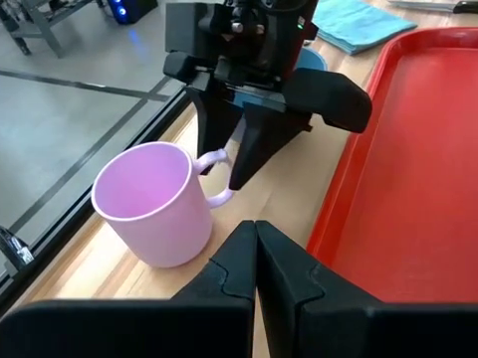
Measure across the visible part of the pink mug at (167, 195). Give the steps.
True span ≈ 11.3 cm
Opposite edges: (121, 237), (218, 150)
Apparent span = √((218 − 121)² + (237 − 150)²) = 130 px
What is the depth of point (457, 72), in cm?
41.1
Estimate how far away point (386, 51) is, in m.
0.44
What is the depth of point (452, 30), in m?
0.44
